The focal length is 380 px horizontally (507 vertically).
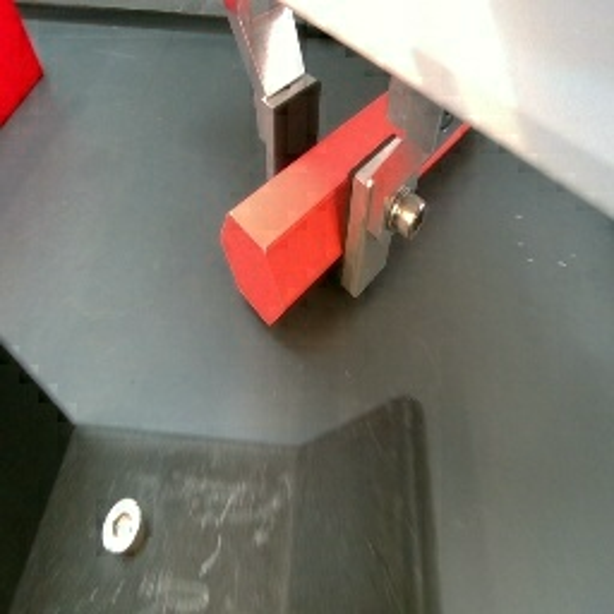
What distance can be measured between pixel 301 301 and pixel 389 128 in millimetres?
62

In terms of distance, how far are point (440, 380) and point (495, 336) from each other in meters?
0.028

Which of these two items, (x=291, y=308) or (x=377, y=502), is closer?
(x=377, y=502)

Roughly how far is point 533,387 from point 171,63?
0.230 meters

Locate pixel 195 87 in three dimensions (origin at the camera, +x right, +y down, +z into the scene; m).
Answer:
(-0.060, -0.096, 0.216)

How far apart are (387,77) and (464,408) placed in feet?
0.527

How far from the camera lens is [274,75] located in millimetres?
130

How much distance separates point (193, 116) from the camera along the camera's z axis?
0.667 ft

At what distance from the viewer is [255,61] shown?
0.408 feet

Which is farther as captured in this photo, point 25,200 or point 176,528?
point 25,200

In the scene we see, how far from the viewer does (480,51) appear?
6.3cm

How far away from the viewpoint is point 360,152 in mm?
139

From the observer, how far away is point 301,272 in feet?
0.420

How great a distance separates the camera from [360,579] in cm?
8.1

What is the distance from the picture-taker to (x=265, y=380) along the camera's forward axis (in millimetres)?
132

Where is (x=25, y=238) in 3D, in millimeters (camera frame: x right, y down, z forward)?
(-119, -23, 161)

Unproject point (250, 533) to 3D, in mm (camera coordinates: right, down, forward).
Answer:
(-14, 46, 103)

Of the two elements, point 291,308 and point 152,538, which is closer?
point 152,538

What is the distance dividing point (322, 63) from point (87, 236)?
0.154 metres

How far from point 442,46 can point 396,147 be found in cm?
4.9

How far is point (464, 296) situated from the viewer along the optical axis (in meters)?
0.150

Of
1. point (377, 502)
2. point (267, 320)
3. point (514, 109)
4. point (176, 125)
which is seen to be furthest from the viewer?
point (176, 125)

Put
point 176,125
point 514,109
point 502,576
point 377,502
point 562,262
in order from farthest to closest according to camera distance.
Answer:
point 176,125 > point 562,262 > point 502,576 > point 377,502 > point 514,109
